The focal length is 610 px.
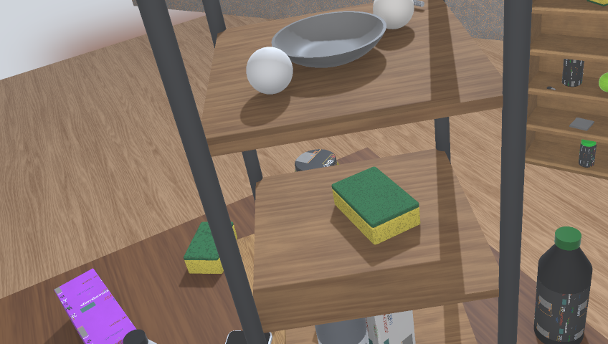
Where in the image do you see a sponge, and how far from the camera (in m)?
(376,205), 0.706 m

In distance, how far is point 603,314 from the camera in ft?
6.559

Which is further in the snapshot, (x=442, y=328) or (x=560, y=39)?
(x=560, y=39)

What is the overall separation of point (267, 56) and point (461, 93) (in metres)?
0.171

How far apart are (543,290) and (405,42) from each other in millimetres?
387

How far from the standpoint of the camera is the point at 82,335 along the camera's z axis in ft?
2.904

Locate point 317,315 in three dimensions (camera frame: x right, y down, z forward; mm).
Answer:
(14, 148, 624)

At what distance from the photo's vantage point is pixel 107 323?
2.940 feet

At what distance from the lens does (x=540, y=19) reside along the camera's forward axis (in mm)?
2531

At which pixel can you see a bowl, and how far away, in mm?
(330, 38), 639 mm

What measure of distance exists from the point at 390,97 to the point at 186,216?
2.419 metres

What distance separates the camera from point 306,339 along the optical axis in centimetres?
88.5

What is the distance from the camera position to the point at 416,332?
86.3 centimetres

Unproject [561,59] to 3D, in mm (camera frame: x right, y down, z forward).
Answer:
(1102, -480, 2591)

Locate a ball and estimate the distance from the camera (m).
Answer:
[269, 70], 0.534 m

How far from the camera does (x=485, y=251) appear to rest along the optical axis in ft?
2.169

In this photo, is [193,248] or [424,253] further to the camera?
[193,248]

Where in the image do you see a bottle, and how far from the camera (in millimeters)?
[563,290], 755 millimeters

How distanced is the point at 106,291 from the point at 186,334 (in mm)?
143

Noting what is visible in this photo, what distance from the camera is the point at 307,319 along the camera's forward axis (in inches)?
24.56

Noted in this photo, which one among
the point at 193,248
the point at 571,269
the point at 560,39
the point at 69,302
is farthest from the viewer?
the point at 560,39
